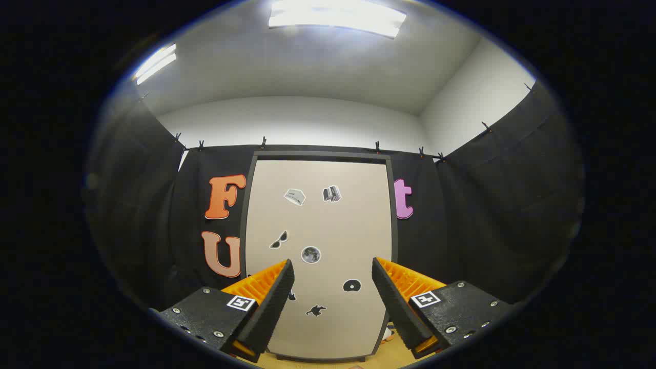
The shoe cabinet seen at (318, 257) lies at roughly 34 cm from the camera.
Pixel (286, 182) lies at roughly 38 cm from the camera.
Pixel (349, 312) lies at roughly 30 cm from the camera.
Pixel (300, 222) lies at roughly 36 cm from the camera.
